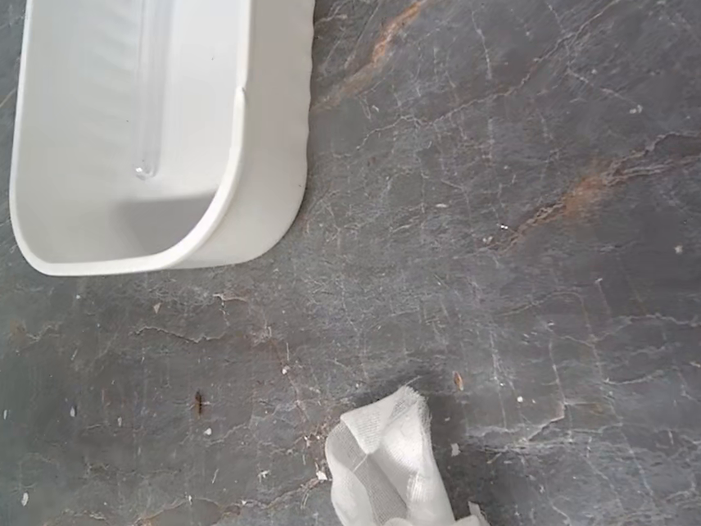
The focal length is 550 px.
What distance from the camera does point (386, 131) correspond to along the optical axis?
255mm

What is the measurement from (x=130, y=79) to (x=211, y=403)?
0.195 m

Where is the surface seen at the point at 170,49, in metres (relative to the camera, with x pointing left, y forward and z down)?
(0.110, 0.334, -0.120)

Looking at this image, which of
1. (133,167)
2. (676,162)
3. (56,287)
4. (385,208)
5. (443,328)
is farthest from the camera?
(56,287)

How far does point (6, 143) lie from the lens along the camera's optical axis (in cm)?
42.8

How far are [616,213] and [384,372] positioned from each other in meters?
0.107

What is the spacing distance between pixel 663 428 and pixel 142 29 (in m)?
0.339

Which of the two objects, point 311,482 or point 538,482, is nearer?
point 538,482

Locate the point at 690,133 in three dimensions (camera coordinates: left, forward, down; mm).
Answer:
(-116, 194, -41)

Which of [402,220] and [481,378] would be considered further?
[402,220]

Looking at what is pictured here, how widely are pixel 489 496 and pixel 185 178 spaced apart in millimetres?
221

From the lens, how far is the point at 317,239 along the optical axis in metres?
0.265

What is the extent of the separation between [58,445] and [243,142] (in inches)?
9.95

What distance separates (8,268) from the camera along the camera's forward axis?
403 mm

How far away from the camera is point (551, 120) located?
218mm

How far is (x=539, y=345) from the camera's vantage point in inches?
8.19

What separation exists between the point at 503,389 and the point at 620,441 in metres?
0.042

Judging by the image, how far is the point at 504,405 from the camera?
211mm

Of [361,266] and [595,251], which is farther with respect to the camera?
[361,266]

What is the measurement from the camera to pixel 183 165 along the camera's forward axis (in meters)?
0.316

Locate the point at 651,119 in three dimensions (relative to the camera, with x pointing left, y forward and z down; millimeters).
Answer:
(-106, 201, -47)

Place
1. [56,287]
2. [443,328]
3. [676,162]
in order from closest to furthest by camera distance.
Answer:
[676,162], [443,328], [56,287]

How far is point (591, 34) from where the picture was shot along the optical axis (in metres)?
0.216
